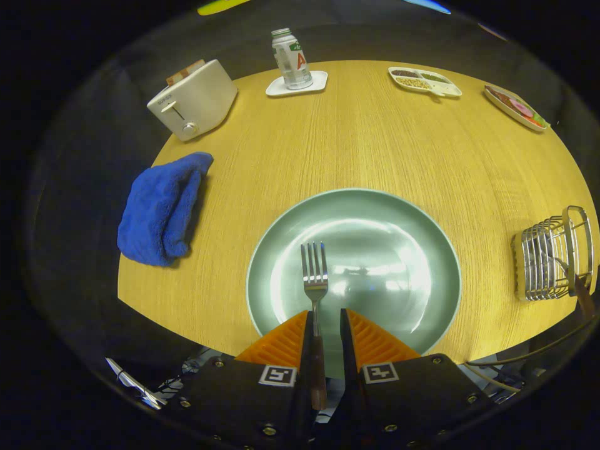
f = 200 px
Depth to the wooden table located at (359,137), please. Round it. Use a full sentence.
The camera is separated from the wooden table located at (359,137) by 25 cm.
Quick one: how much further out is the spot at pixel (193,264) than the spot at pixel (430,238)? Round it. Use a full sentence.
In this image, the spot at pixel (193,264) is behind the spot at pixel (430,238) by roughly 7 cm.
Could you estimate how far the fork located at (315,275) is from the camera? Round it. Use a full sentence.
The distance from the camera to the fork located at (315,275) is 18 cm.
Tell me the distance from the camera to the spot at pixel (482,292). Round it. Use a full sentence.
The spot at pixel (482,292) lies at roughly 13 cm from the camera.
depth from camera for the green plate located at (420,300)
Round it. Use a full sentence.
From the lens, the green plate located at (420,300) is about 14 cm away.
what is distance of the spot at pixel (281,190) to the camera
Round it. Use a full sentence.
Measured from the camera, the spot at pixel (281,190) is 24 cm away.
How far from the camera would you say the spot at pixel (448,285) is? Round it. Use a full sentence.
The spot at pixel (448,285) has a depth from the camera of 13 cm.
